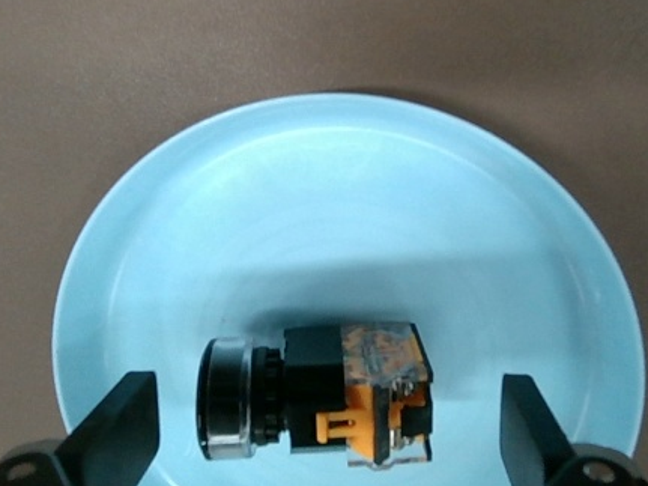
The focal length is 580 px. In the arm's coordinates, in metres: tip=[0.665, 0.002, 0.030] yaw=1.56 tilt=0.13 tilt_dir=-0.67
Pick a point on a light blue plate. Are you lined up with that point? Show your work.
Light blue plate: at (322, 208)
Where the gripper would land: (329, 405)
Error right in the image ~ -0.004 m
Error up in the image ~ 0.051 m
Image right, in the arm's axes = (cos(yaw), sin(yaw)) = (cos(1.56), sin(1.56)) = (0.011, 1.000)
Image up, in the arm's axes = (-sin(yaw), cos(yaw)) = (-1.000, 0.011)
Move = error right * image right + error up * image up = -0.004 * (0.011, 1.000) + 0.051 * (-1.000, 0.011) = (-0.051, -0.003) m
Target = tip + move = (0.665, 0.002) + (-0.051, -0.003) = (0.614, -0.001) m
Length of the move = sqrt((-0.051)**2 + (-0.003)**2) = 0.051 m
Lined up (within 0.02 m)? 0.051 >= 0.02, so no
